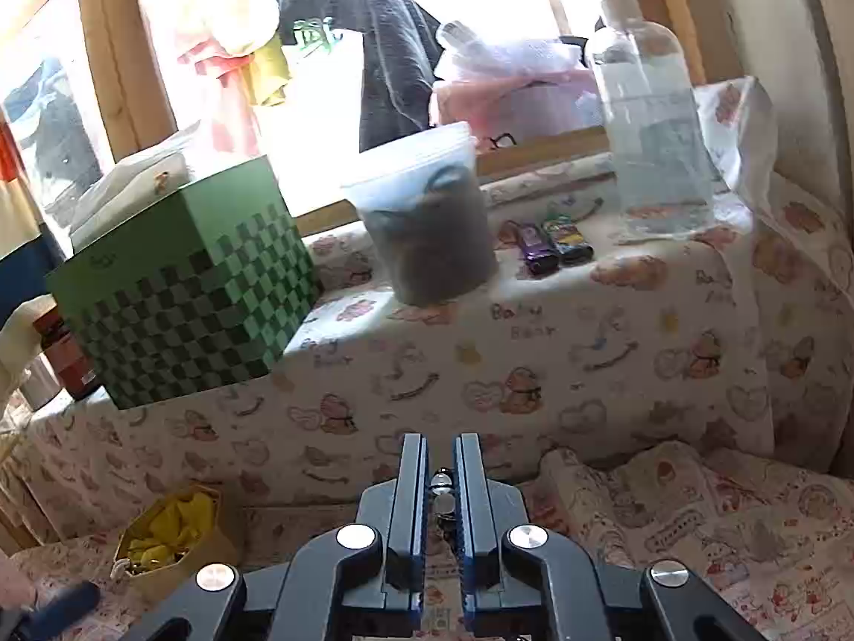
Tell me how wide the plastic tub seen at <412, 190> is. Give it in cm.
My estimate is 7.7cm.

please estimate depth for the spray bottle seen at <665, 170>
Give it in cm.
Roughly 27.7cm from the viewpoint.

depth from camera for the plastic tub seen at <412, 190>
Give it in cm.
Roughly 26.6cm.

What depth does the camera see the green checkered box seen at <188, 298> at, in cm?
Roughly 26.1cm.

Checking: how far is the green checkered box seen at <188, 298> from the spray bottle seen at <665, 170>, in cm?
About 33.0cm, straight-line.

